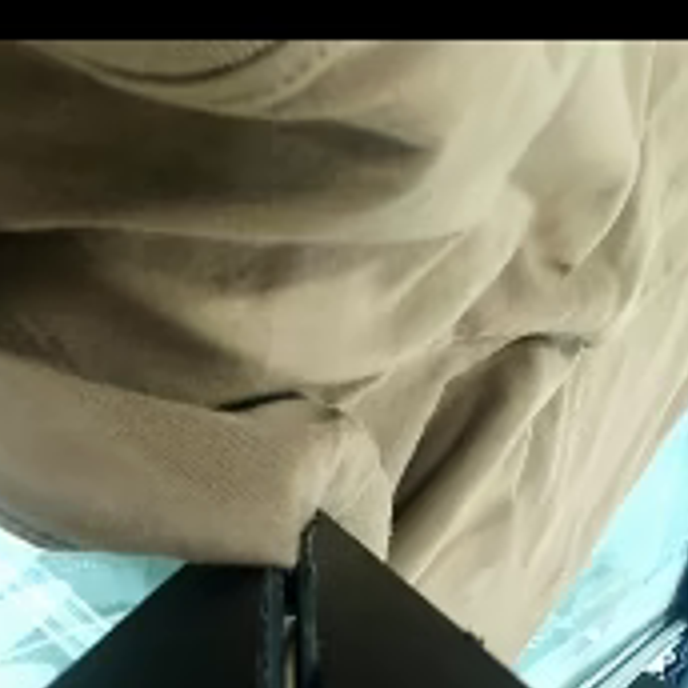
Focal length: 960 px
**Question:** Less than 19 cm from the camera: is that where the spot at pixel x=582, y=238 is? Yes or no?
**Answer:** No.

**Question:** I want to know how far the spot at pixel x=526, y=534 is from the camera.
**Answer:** About 36.0 cm.

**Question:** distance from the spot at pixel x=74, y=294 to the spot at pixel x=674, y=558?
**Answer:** About 57.4 cm.

